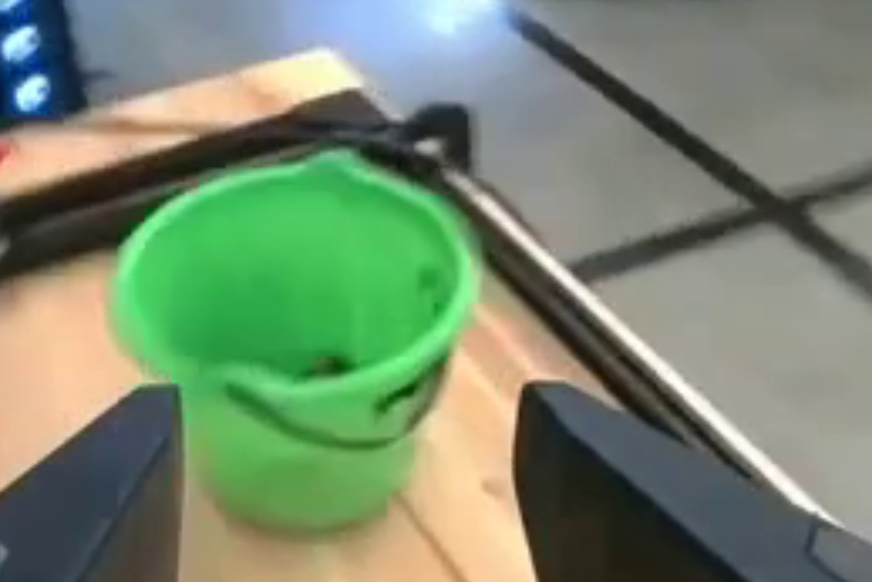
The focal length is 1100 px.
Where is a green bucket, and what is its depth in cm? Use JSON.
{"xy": [297, 277], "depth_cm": 59.7}
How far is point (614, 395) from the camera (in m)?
0.608
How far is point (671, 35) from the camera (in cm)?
267.4
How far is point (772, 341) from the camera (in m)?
1.819
